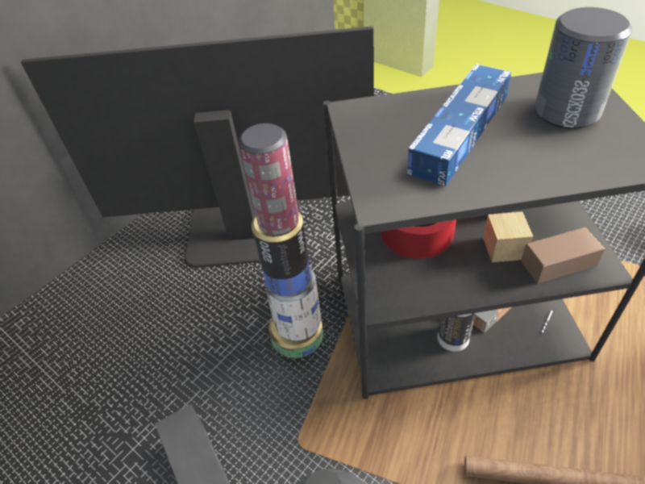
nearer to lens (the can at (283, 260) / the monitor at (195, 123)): can
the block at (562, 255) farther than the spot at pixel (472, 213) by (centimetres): 13
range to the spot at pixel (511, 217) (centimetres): 70
